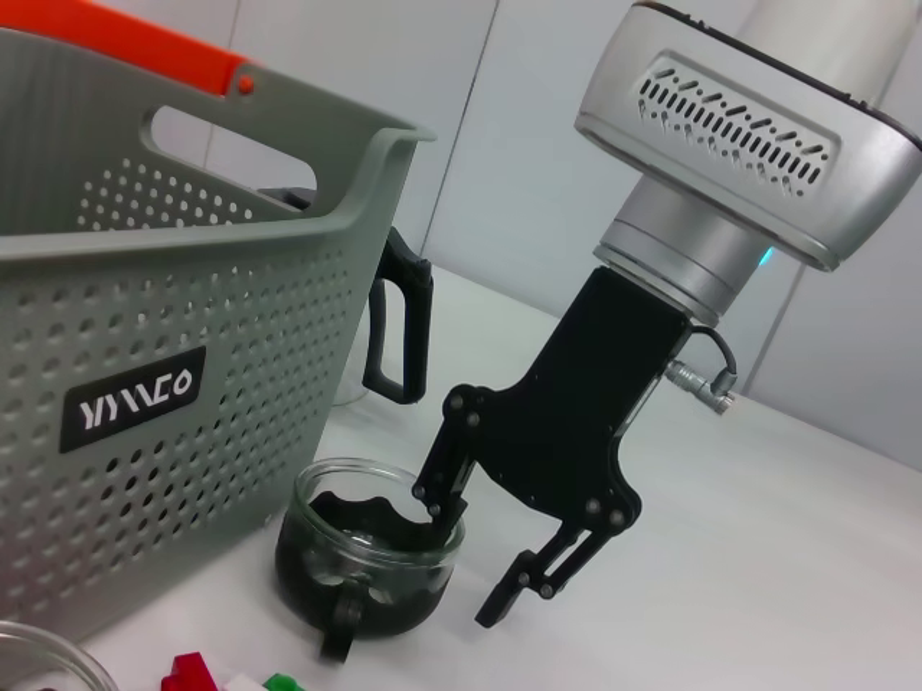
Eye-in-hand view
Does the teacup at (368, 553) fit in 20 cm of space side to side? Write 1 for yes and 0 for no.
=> 1
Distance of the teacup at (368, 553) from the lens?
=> The distance between the lens and the teacup at (368, 553) is 13.7 in.
